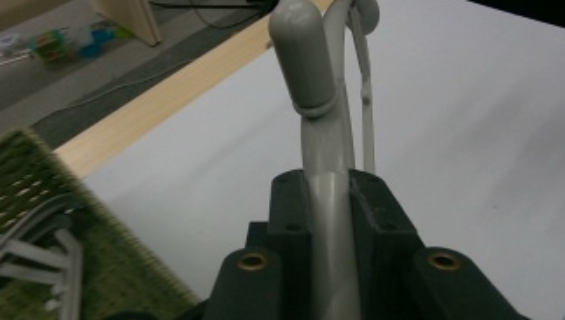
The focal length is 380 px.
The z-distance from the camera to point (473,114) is 44.1 centimetres.
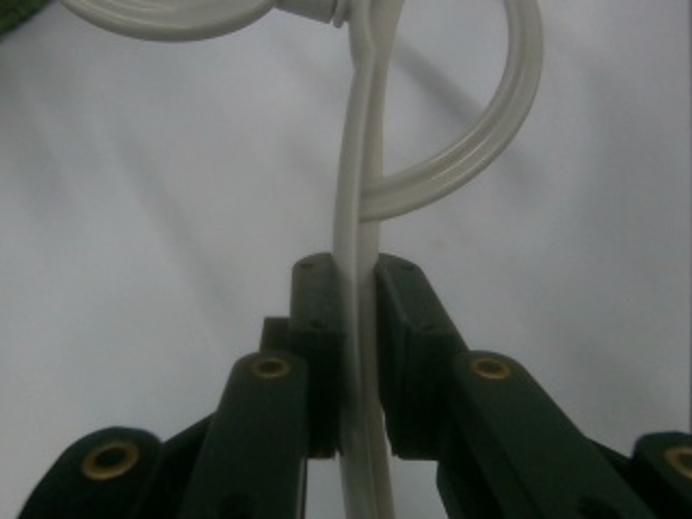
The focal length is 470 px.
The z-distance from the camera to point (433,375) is 7.2 centimetres.
